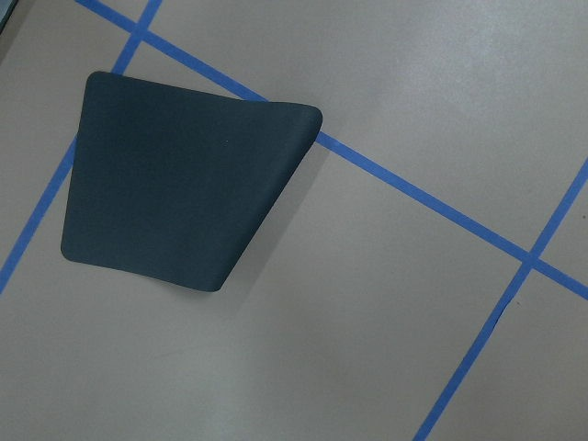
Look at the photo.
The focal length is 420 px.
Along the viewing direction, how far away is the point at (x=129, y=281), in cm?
37.5

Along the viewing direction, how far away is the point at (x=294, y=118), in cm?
35.0

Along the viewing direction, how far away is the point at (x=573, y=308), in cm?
37.9

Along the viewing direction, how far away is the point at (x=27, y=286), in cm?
37.4

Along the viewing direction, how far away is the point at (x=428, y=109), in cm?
36.5

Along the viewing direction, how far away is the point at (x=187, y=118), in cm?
36.1

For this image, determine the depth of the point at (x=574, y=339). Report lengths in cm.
38.1

